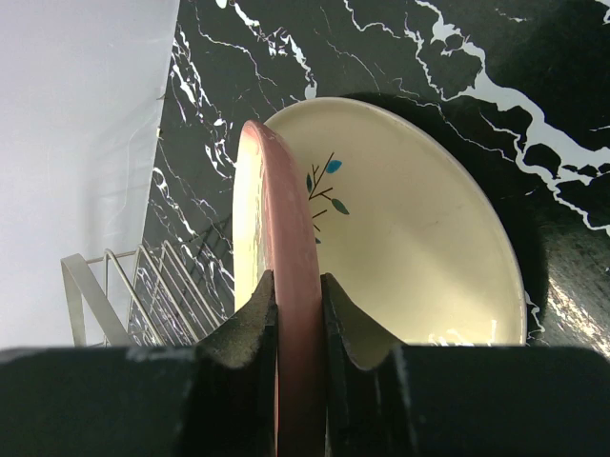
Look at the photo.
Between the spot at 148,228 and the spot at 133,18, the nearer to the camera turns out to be the spot at 133,18.
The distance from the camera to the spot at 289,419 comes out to 8.9 cm.
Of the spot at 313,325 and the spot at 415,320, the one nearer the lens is the spot at 313,325.
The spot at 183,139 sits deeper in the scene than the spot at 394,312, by 12.8 cm.
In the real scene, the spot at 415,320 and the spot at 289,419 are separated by 12.5 cm, point to point.
